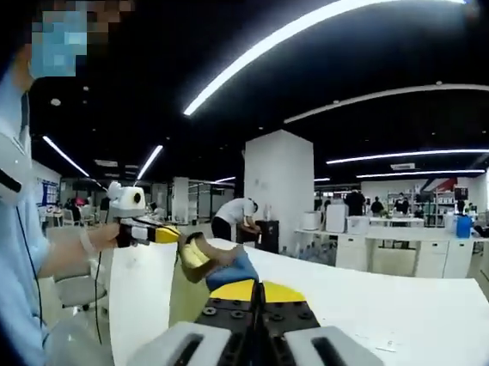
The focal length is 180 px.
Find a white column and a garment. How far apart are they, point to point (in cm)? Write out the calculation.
White column: pixel (278, 156), depth ≈ 314.5 cm
Garment: pixel (234, 211), depth ≈ 244.0 cm
Offset in the image plane ≈ 113.9 cm
Depth offset = 314.5 − 244.0 = 70.5 cm
Straight-line distance = √(offset in the image plane² + depth offset²) = √(113.9² + 70.5²) = 134.0 cm
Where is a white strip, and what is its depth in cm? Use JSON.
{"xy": [349, 102], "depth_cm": 216.6}
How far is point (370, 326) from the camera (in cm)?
38.0
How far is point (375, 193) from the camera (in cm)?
497.8
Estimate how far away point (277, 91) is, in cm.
232.6
